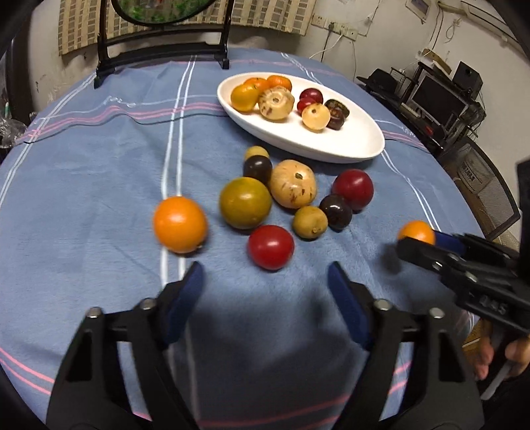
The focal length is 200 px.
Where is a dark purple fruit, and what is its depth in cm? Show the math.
Position in the image: (334, 205)
Edge pixels: (328, 195), (345, 227)
Apparent size = sqrt((345 - 328)^2 + (227 - 195)^2) = 36 px
Physical size ≈ 3.2 cm
Depth = focal length * physical size / apparent size = 200 * 3.2 / 36 = 17.8 cm
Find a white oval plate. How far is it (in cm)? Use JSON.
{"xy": [359, 141], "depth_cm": 27.9}
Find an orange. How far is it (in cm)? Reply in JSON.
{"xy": [179, 220], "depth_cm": 11.8}
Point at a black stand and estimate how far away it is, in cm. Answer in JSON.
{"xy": [142, 56], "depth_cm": 34.2}
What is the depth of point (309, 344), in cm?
11.3
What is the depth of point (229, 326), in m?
0.113
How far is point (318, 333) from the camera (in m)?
0.118
